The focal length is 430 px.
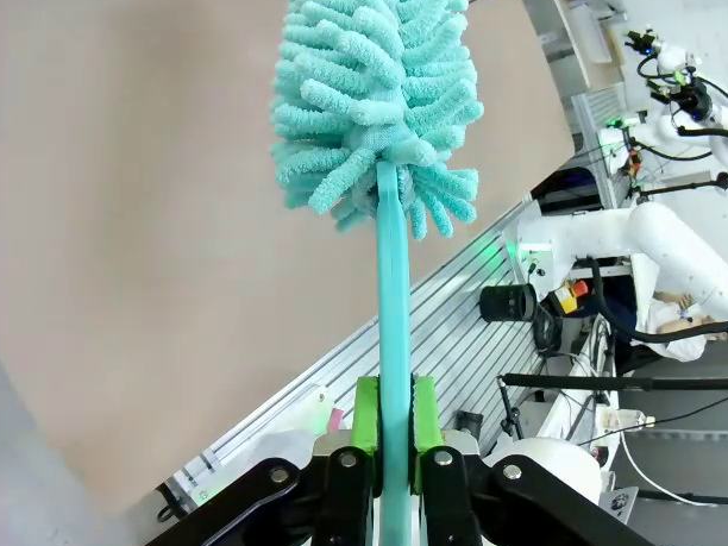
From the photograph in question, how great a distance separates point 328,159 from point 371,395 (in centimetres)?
7.8

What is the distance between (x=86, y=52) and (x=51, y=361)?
25.5 cm

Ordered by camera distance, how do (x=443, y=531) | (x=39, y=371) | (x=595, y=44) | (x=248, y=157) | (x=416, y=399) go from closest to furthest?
(x=443, y=531) < (x=416, y=399) < (x=39, y=371) < (x=248, y=157) < (x=595, y=44)

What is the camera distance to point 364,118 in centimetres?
12.8

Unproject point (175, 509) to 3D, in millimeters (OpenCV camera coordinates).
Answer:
(-240, 297, 452)

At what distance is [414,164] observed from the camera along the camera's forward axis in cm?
13.8

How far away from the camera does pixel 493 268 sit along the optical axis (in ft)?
3.098

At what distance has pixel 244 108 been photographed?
1.282ft

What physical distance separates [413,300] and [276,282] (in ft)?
1.263

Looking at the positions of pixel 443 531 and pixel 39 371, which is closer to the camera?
pixel 443 531

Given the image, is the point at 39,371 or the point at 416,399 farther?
the point at 39,371

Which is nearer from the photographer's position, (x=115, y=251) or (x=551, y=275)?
(x=115, y=251)

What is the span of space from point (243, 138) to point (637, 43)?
2.180 metres

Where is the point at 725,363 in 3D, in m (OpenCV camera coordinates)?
(2.935, 0.716, 2.571)

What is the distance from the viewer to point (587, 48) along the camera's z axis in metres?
1.658

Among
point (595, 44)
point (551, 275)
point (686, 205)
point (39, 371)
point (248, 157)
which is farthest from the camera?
point (686, 205)

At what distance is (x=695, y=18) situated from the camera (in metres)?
2.211

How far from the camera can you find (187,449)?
329 mm

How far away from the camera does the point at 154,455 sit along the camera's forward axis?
1.014ft

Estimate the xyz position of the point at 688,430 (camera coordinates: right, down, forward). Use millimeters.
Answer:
(2358, 1129, 2358)

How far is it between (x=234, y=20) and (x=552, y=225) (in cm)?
83.5

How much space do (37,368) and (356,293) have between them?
0.328 metres

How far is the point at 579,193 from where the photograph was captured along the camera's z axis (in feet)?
7.231
